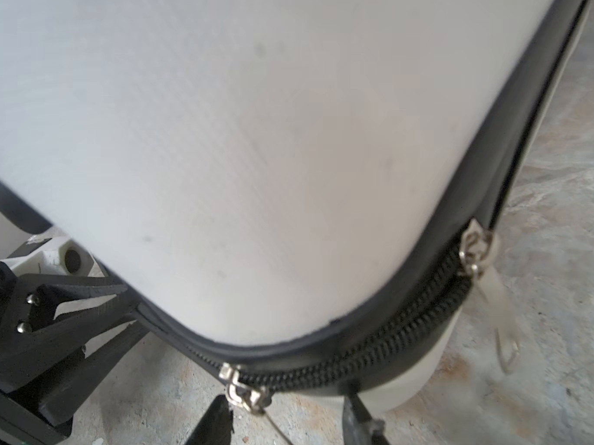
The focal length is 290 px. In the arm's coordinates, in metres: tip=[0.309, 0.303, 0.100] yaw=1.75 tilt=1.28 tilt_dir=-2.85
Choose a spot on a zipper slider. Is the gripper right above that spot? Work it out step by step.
Zipper slider: pixel (238, 391)
Spot straight below the gripper: (275, 410)
Offset right in the image ≈ -0.003 m
Offset up in the image ≈ 0.000 m
Image right, in the arm's axes = (cos(yaw), sin(yaw)) = (cos(1.75), sin(1.75)) = (-0.178, 0.984)
Image up, in the arm's axes = (-sin(yaw), cos(yaw)) = (-0.984, -0.178)
Move = offset right · image right + offset up · image up = -0.003 · (-0.178, 0.984) + 0.000 · (-0.984, -0.178) = (0.001, -0.003) m
Goal = tip + move = (0.309, 0.303) + (0.001, -0.003) = (0.310, 0.300) m
Distance to move = √(0.001² + (-0.003)²) = 0.003 m
Lined up (within 0.02 m)? 0.003 < 0.02, so yes
